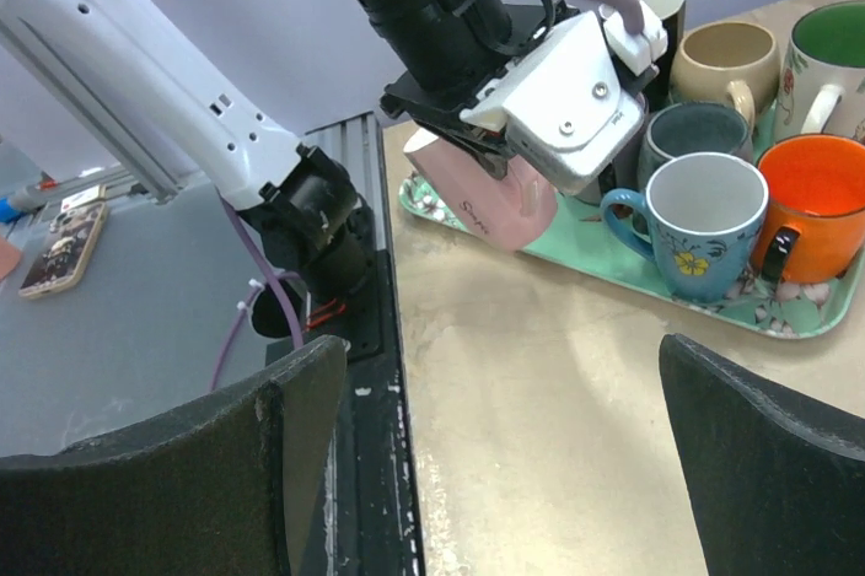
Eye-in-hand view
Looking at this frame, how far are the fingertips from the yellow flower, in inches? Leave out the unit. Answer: 10.6
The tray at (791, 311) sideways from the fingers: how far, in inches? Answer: right 8.9
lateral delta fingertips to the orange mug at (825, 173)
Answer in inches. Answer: right 9.8
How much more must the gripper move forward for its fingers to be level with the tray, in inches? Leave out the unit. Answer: 6.5
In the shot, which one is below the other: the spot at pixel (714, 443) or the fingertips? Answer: the spot at pixel (714, 443)
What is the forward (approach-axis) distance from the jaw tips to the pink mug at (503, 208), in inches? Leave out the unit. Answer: 8.4
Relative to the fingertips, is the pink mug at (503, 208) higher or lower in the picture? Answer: higher
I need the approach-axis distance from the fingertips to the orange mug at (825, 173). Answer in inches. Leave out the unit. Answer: 9.7
